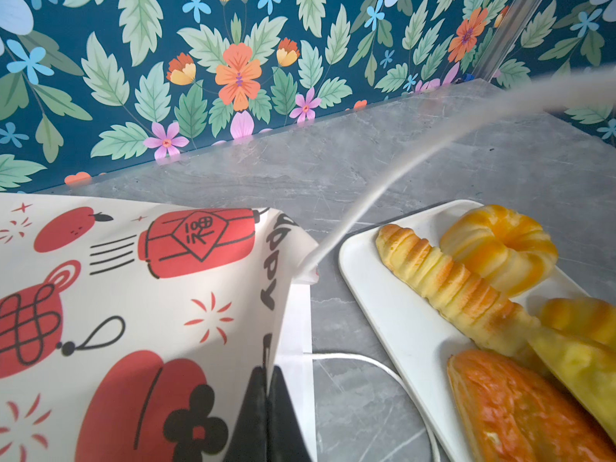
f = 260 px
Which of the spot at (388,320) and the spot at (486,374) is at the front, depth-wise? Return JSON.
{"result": "spot at (486,374)"}
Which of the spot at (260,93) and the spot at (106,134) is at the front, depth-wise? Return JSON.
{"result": "spot at (106,134)"}
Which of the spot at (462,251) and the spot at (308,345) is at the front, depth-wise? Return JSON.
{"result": "spot at (308,345)"}
